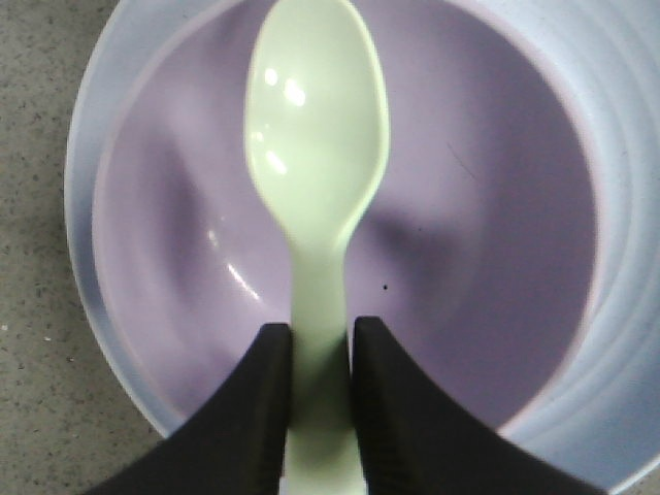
<question>how far ahead of the gripper tips is the mint-green spoon at pixel (317, 119) along its axis
Measure in cm.</question>
<answer>2.3</answer>
<question>What left-right shift would put the TCP in line with the mint-green spoon at pixel (317, 119)? Measure in cm.</question>
<answer>0.1 left</answer>
<question>Using the camera on my hand, how far up or down is the mint-green spoon at pixel (317, 119) from where I point? Measure in cm.</question>
<answer>5.1 up</answer>
